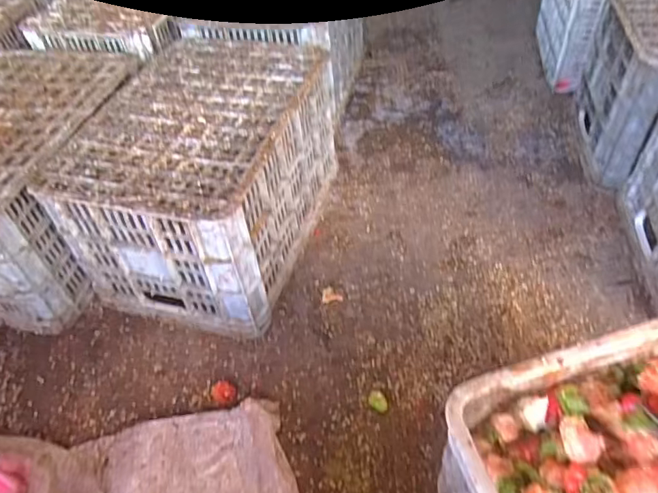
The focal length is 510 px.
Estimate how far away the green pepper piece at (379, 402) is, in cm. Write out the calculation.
Edge pixels: (378, 390), (378, 412)
Physical span ≈ 3.5 cm
Span in the image = 412 − 390 = 22 px
Distance from the camera = focal length × physical span ÷ span in the image = 510 × 3.5 ÷ 22 = 81.1 cm
